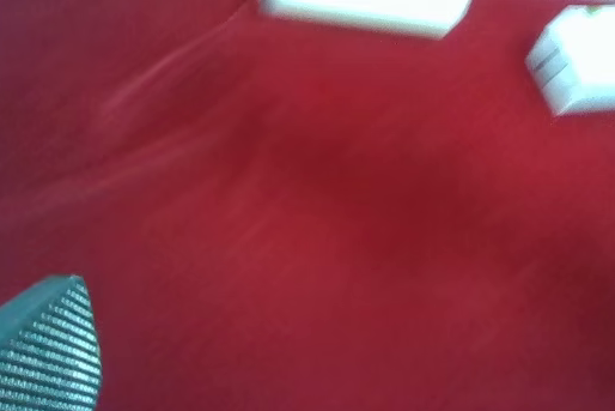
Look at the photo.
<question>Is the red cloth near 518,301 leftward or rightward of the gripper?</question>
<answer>Right</answer>
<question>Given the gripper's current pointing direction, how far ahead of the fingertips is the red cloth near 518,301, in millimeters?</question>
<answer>291mm</answer>
